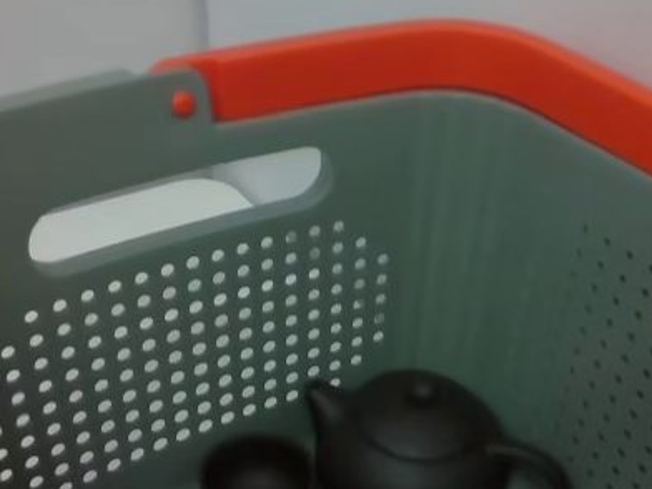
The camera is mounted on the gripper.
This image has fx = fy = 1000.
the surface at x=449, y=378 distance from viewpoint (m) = 0.436
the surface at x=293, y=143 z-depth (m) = 0.370
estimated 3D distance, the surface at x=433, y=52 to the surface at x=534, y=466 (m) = 0.175
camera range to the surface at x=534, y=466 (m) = 0.416
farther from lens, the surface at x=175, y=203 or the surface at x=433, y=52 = surface at x=175, y=203
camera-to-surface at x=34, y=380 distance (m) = 0.360
